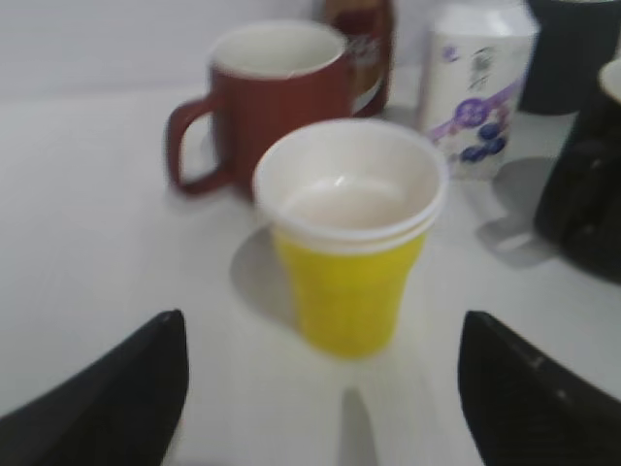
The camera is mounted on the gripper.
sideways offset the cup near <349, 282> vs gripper From here, 0.4 inches to the right.
